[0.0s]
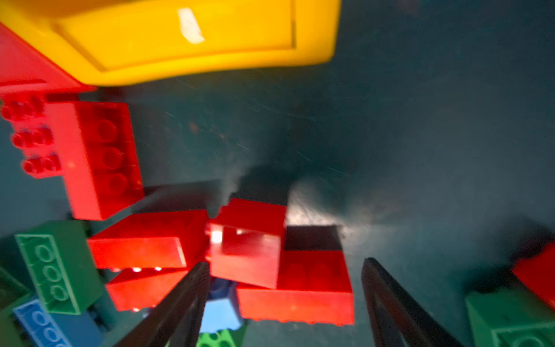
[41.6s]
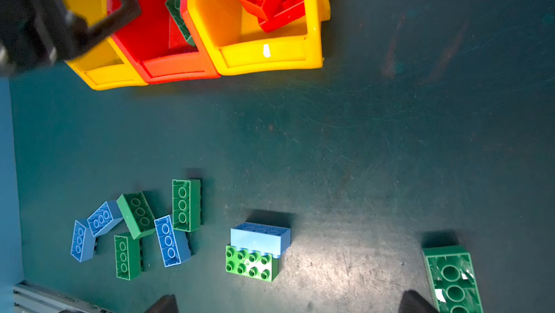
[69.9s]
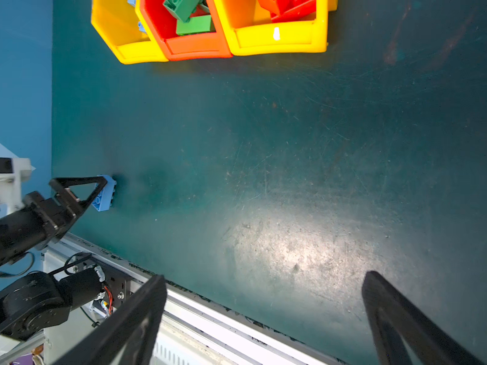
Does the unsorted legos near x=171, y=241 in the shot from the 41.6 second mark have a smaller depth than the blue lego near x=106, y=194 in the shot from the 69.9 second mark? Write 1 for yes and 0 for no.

1

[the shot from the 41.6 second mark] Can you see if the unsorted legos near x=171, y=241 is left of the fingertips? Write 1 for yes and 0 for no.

1

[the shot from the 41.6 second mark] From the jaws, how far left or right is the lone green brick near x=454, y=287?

right: 14.8 centimeters

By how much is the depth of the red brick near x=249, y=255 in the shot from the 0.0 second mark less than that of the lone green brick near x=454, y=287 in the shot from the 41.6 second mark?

8.4 centimeters

